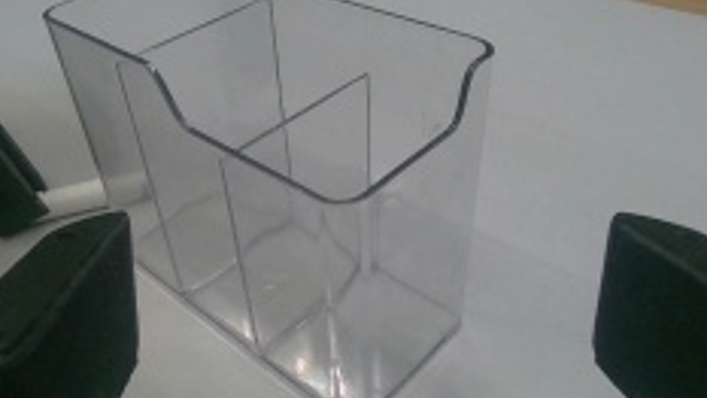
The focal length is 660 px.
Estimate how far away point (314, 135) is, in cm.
19.6
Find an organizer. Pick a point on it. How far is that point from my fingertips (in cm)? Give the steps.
Where the fingertips would meet: pixel (345, 247), depth ≈ 11.2 cm
Organizer: pixel (301, 244), depth ≈ 16.1 cm
Forward = object depth − fingertip depth = 16.1 − 11.2 = 4.9 cm
Right of the fingertips ≈ -0.7 cm
Down from the fingertips ≈ 0.2 cm
Total distance = √(forward² + right² + down²) = √(4.9² + (-0.7)² + 0.2²) = 5.0 cm
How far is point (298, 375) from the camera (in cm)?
20.3
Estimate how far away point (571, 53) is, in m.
0.374
